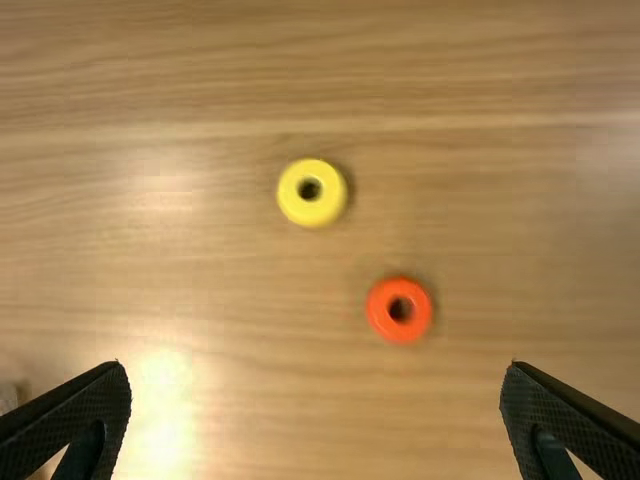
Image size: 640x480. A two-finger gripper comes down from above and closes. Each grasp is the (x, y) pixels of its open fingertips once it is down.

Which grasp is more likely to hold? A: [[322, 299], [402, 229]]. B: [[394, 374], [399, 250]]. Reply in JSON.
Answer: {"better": "B", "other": "misses"}

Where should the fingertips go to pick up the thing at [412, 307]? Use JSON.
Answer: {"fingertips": [[384, 354], [405, 265]]}

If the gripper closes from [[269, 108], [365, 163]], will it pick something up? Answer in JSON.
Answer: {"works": false, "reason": "misses"}

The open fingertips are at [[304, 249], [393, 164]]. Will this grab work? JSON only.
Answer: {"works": false, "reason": "slips"}

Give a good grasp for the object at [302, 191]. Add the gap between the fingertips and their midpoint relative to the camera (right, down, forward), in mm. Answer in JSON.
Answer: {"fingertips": [[267, 211], [358, 182]], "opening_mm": 68, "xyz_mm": [-1, -32, 278]}

